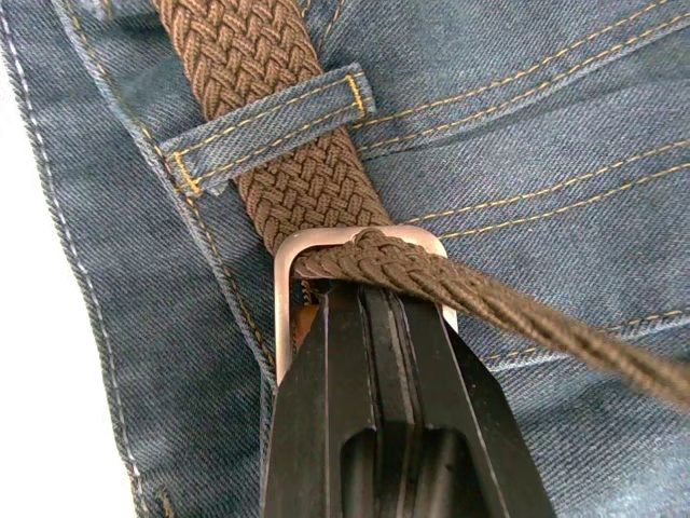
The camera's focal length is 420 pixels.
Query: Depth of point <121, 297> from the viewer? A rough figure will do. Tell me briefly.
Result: Point <121, 297> sits about 10cm away.
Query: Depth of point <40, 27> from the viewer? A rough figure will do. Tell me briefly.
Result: I'd say 11cm.
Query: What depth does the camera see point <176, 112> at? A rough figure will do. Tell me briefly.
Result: I'd estimate 10cm.
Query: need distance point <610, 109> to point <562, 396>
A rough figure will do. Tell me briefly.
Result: Roughly 7cm.
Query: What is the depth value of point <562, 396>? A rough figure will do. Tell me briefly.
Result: I'd say 10cm.
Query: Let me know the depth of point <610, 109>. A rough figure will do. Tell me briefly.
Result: Maybe 11cm.
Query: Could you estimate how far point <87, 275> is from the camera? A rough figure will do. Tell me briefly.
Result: Roughly 10cm.
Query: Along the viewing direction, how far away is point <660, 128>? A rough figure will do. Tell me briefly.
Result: Depth: 11cm.
